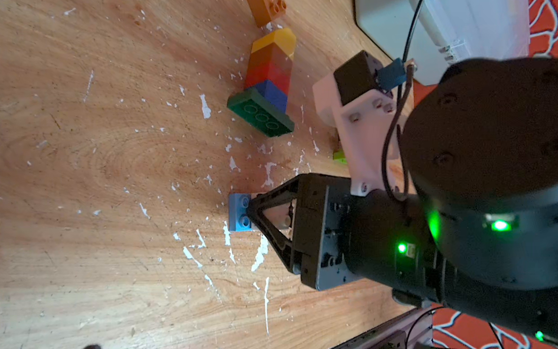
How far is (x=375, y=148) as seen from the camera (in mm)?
225

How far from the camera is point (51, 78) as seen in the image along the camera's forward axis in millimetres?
171

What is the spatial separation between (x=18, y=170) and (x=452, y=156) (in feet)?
0.68

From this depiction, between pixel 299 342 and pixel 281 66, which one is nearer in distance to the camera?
pixel 281 66

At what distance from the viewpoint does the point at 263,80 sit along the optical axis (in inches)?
11.22

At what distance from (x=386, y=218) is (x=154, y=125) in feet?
0.56

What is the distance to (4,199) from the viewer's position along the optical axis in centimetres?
14.7

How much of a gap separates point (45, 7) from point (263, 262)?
24.8 centimetres

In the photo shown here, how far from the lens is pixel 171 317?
215 mm

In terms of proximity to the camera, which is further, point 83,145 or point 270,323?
point 270,323

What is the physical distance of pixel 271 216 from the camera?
0.26m

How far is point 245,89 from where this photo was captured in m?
0.30

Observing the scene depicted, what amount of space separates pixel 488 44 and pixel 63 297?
75.8 centimetres

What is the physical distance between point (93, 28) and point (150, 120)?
64 mm

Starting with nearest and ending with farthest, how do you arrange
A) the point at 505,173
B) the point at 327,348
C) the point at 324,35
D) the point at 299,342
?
the point at 505,173 < the point at 299,342 < the point at 327,348 < the point at 324,35

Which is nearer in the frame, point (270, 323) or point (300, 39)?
point (270, 323)

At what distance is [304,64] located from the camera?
393 millimetres

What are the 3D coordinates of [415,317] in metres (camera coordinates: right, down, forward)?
(0.276, 0.275, 0.639)

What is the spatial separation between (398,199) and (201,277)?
157 mm

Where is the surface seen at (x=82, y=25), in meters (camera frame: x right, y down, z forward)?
(-0.126, -0.089, 0.188)

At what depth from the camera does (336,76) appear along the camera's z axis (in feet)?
0.80

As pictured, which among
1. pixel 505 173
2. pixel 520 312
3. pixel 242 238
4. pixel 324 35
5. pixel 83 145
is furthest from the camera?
pixel 324 35

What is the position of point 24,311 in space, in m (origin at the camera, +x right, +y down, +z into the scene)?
(-0.136, 0.068, 0.148)
